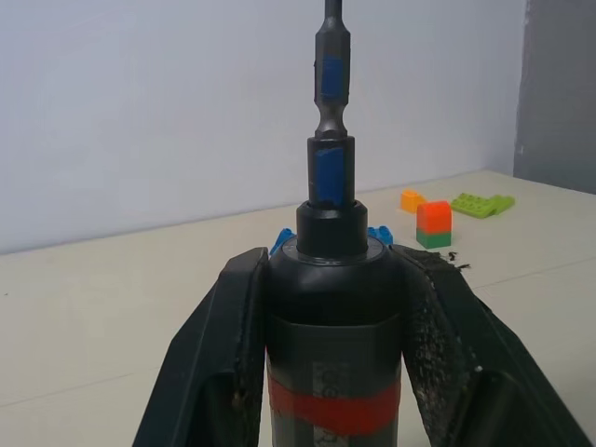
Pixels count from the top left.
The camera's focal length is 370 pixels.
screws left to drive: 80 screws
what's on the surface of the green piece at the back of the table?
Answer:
raised round studs
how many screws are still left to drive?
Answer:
there are 80 screws left to drive.
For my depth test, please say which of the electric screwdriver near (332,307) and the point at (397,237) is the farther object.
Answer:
the point at (397,237)
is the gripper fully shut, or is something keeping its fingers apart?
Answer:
it's closed around a dark tool, which keeps the fingers apart.
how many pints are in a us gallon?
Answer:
there are 8 pints in a us gallon.
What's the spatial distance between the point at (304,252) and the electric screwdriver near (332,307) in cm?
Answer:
about 1.5 cm
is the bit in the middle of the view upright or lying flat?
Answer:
upright in the image
